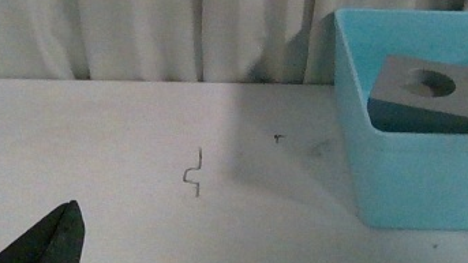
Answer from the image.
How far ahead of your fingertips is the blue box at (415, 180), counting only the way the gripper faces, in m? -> about 0.254 meters
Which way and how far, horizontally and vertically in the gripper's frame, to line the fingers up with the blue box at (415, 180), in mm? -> right: 125 millimeters, down: 200 millimeters
